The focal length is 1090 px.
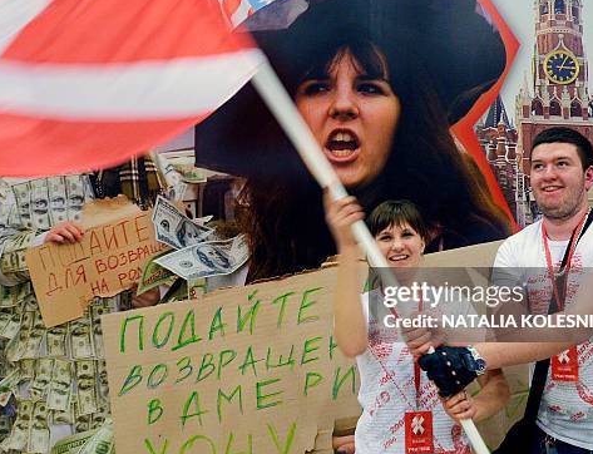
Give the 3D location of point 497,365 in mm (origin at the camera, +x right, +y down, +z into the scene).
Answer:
(580, 400, 3166)

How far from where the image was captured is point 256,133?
334cm

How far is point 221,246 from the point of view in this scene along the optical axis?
11.3 ft

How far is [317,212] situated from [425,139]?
0.40m

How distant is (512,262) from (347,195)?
20.9 inches

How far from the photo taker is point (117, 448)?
3.42m

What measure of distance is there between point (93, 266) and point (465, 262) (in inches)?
46.3

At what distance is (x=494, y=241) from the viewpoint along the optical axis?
10.9 feet

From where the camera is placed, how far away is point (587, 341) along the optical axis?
3147 mm

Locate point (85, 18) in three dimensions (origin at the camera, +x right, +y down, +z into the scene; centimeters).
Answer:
(-53, -52, 273)

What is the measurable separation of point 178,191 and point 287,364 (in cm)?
64

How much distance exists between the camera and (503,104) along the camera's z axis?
3.29 m

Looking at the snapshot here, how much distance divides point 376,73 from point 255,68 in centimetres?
67

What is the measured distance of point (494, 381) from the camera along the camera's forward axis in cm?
321

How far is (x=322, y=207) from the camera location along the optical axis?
3.34m

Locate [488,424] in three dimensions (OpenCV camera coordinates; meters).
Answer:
(0.58, 0.60, 3.34)

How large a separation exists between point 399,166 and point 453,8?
0.50 m

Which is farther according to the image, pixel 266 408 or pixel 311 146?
pixel 266 408

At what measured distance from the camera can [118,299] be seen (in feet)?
11.5

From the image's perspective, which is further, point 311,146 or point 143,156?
point 143,156
